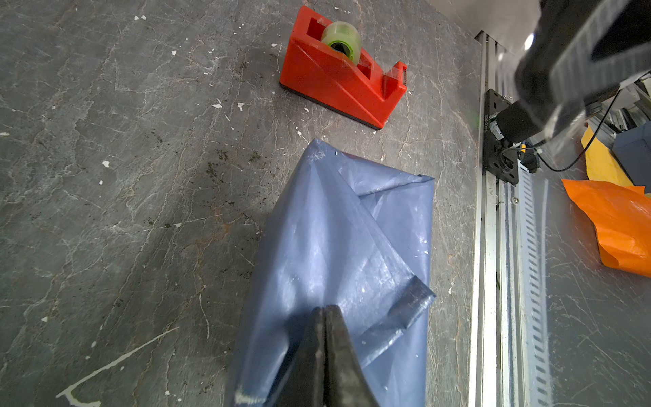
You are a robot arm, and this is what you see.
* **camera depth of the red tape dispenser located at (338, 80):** 269 mm
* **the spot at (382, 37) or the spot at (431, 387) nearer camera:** the spot at (431, 387)
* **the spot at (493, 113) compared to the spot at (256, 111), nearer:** the spot at (256, 111)
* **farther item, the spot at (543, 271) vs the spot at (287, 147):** the spot at (543, 271)
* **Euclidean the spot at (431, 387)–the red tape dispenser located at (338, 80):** 324 mm
